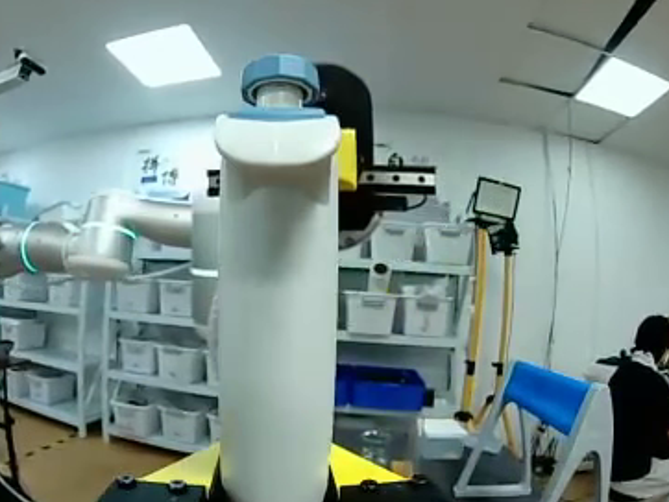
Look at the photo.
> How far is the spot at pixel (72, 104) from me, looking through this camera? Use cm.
259.2 centimetres
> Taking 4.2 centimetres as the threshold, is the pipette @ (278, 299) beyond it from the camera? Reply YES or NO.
YES
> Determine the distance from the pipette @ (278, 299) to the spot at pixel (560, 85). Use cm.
288.9 centimetres
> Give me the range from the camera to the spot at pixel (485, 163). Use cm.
282.2 centimetres
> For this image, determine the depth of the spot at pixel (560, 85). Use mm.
2194 millimetres
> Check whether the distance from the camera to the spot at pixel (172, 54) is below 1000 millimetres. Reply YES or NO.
NO
